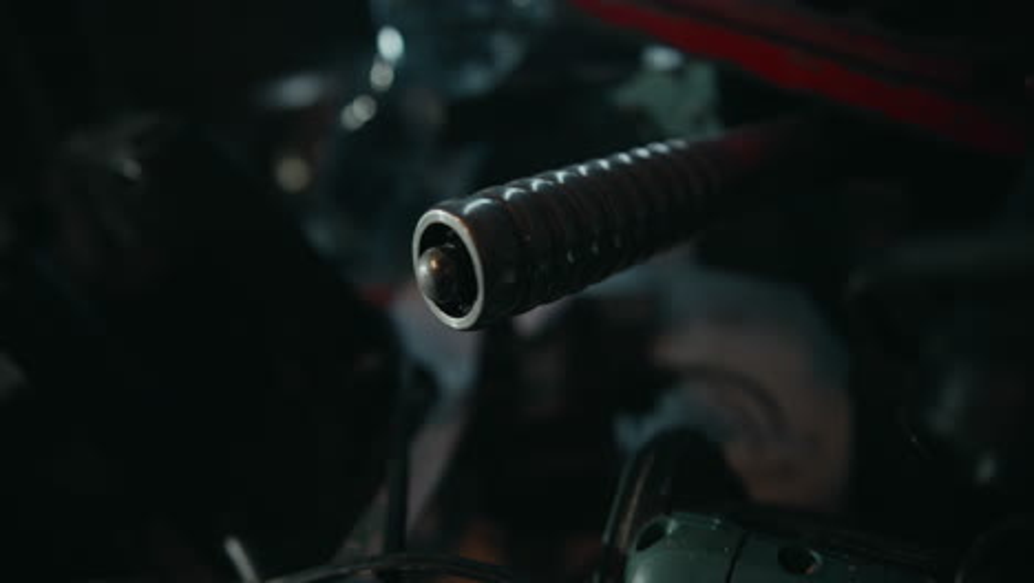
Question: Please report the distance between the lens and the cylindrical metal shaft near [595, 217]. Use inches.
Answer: The cylindrical metal shaft near [595, 217] sits about 9.6 inches away.

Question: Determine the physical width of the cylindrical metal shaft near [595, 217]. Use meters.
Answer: Approximately 0.026 meters.

